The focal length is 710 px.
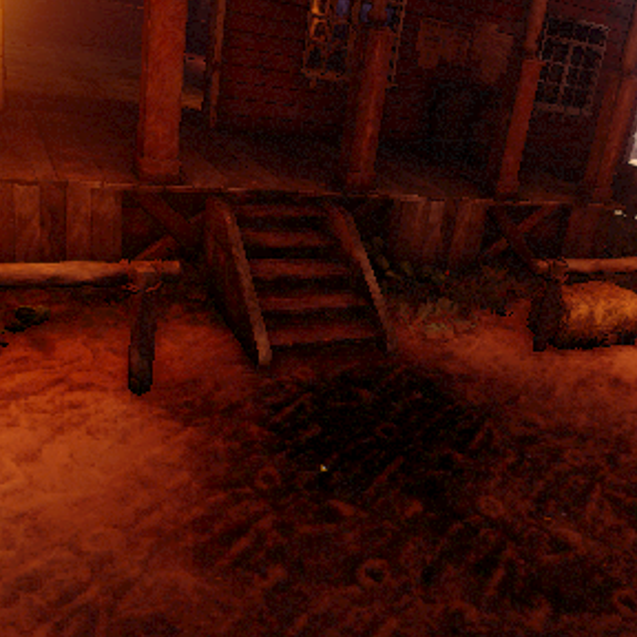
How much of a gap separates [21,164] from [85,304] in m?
1.33

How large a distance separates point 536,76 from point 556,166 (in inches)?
184

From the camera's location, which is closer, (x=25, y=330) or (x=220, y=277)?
(x=25, y=330)

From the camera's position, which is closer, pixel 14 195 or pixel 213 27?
pixel 14 195

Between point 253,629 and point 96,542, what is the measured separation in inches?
38.7

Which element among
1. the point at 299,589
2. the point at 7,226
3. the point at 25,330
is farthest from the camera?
the point at 7,226

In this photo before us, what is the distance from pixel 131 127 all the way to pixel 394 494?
20.1 feet

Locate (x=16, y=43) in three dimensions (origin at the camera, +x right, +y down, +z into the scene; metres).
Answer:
(-5.60, -5.34, 14.76)

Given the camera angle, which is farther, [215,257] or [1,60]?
[1,60]

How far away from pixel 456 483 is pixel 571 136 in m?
9.12

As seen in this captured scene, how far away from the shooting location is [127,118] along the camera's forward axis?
9.44 m

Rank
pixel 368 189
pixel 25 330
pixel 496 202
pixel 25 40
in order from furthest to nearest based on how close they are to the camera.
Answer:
1. pixel 25 40
2. pixel 496 202
3. pixel 368 189
4. pixel 25 330

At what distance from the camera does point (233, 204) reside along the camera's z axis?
698 centimetres

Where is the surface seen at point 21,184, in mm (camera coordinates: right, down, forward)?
(-2321, -1109, 6298)

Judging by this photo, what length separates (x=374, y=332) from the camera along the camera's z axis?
630cm

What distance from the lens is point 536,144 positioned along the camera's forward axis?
38.1ft

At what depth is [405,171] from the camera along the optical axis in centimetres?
886

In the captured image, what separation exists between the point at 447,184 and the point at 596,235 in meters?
2.36

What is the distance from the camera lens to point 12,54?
1310 cm

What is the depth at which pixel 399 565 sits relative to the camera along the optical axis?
12.9ft

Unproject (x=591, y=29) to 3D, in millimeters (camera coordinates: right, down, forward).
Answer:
(4704, -4994, 11275)

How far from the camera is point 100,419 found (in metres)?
4.99

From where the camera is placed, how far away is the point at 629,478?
4.83m
